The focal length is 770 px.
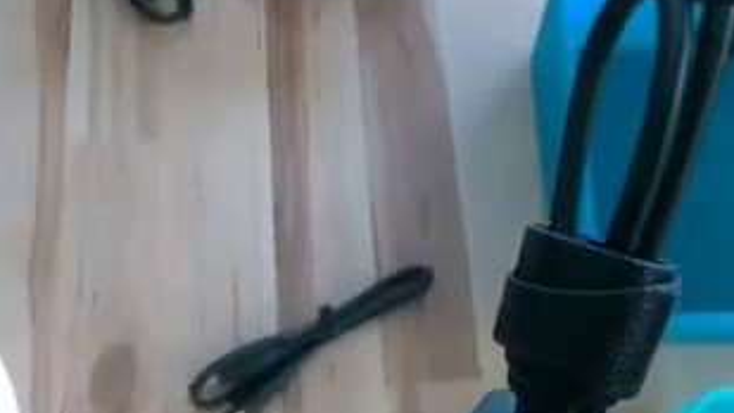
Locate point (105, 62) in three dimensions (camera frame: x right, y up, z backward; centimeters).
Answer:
(-12.0, 6.6, -38.6)

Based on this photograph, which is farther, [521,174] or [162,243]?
[521,174]

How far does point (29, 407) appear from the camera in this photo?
12.51 inches

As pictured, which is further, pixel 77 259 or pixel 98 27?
pixel 98 27

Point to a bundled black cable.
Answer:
(587, 319)

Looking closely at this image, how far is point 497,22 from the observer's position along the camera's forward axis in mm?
426

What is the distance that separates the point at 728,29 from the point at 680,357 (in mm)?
316

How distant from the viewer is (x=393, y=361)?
1.117 ft

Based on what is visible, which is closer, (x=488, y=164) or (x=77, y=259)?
(x=77, y=259)

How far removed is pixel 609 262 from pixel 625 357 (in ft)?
0.034

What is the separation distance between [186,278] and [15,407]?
0.082 metres

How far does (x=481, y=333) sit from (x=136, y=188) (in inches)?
6.61

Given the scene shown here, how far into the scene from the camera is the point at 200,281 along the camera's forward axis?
0.347 metres

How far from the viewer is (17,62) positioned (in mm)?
381

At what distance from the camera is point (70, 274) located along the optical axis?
1.123ft

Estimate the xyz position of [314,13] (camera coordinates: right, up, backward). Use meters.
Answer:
(-0.025, 0.098, -0.413)

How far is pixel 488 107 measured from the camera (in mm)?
402

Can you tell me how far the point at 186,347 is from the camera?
0.334 meters
